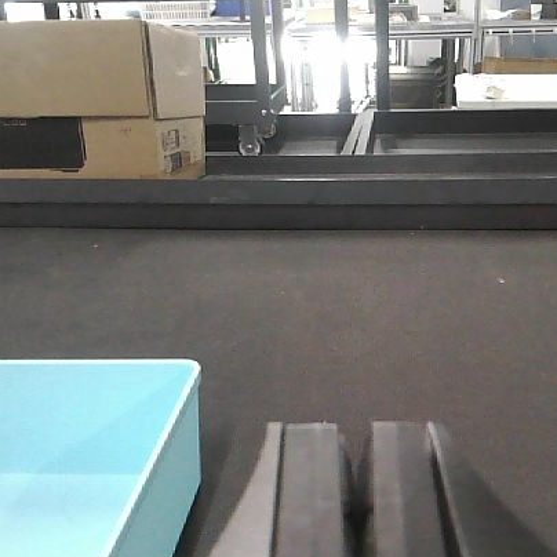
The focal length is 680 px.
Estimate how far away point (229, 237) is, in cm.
97.1
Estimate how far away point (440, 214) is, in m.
0.963
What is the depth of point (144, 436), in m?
0.516
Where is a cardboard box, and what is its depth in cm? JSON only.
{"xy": [62, 99], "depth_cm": 96.8}
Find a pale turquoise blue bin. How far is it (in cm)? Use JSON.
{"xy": [55, 469], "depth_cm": 53.3}
